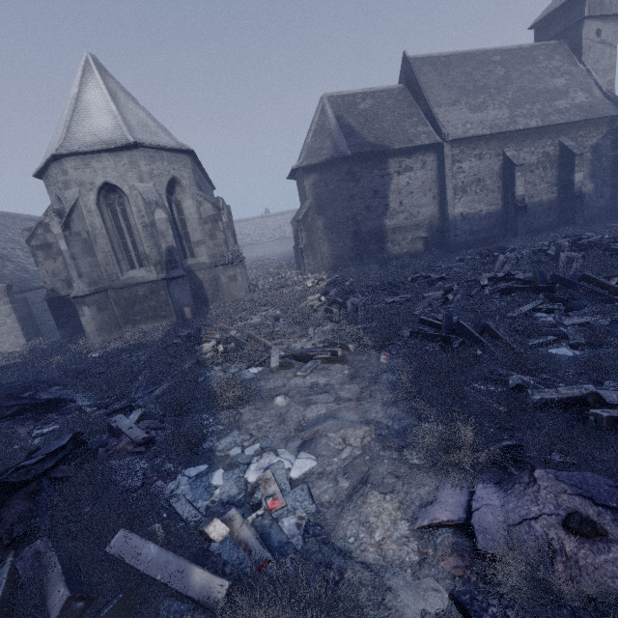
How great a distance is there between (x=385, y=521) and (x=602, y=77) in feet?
113

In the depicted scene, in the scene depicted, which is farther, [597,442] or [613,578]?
[597,442]

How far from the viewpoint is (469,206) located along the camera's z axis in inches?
797

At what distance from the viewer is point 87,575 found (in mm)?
2848

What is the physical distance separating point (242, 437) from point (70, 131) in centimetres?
1420

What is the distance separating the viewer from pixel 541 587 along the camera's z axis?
2.35 m

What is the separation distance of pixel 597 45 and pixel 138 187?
32258mm

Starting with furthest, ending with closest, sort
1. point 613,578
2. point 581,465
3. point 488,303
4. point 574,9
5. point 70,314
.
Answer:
point 574,9 → point 70,314 → point 488,303 → point 581,465 → point 613,578

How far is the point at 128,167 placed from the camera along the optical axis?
40.6 feet

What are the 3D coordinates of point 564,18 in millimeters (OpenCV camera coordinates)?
(18365, -20865, 22219)

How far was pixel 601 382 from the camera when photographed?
15.5 ft

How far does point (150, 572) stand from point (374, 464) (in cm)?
258

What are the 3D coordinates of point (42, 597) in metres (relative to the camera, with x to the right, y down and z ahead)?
(-2.35, 2.55, 2.73)

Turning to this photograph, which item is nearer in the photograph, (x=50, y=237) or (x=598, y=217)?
(x=50, y=237)

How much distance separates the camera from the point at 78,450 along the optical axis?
5.18 meters

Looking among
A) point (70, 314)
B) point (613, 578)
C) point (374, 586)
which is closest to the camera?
point (613, 578)

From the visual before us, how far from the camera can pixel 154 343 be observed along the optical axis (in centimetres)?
1073

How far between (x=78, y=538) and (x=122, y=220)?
12735 millimetres

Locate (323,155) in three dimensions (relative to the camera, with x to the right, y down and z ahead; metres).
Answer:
(0.87, -9.48, 19.14)

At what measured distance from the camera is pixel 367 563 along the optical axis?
2.87m

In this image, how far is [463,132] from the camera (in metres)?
19.0

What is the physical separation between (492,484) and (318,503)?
6.21 feet
